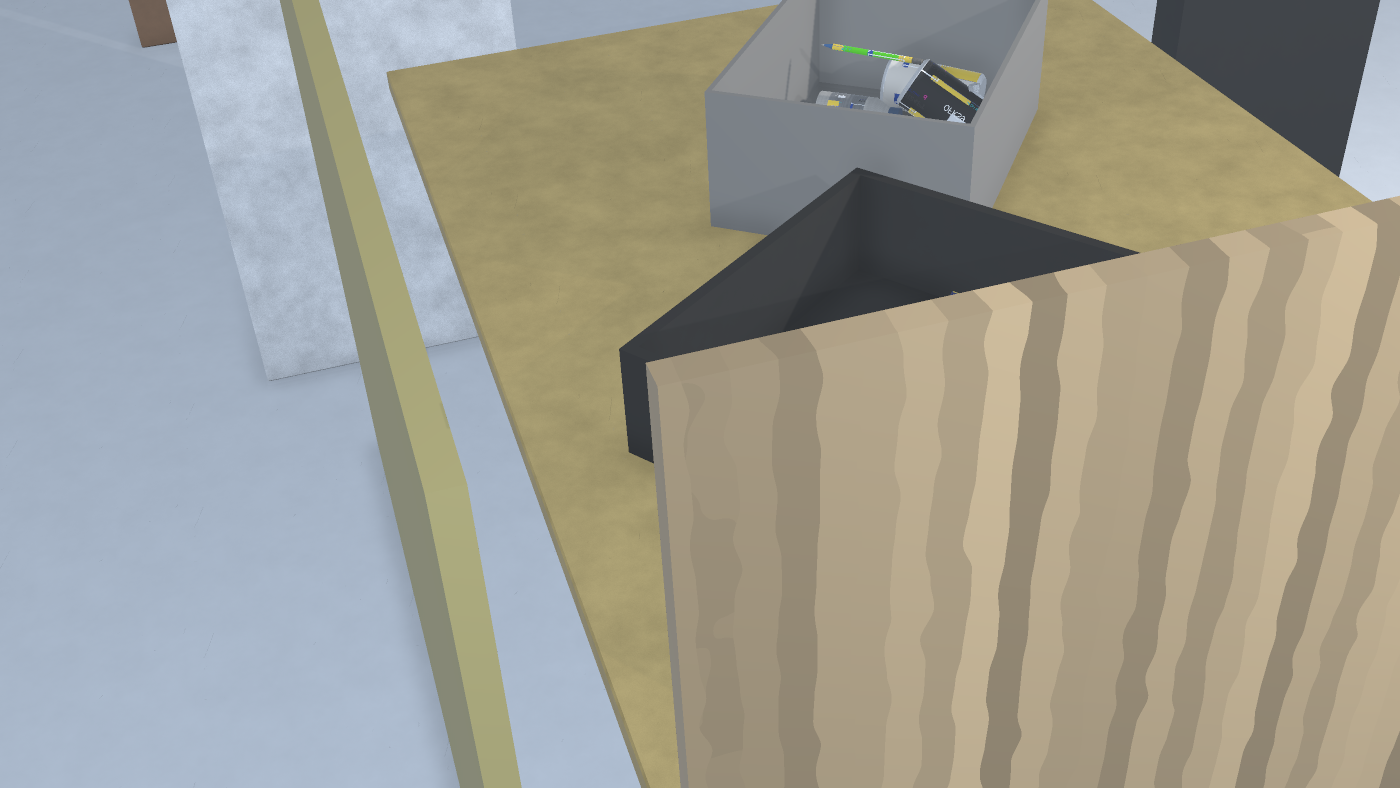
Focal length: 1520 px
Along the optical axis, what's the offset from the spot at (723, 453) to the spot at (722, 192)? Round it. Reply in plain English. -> Relative to the camera, the spot at (722, 192) is deeper than the spot at (723, 453) by 1.0m.
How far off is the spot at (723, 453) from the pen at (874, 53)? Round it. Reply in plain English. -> The estimated distance from the spot at (723, 453) to the pen at (874, 53) is 1.2m.
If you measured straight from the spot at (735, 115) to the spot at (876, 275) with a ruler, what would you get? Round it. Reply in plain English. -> The actual distance between the spot at (735, 115) and the spot at (876, 275) is close to 0.2m.
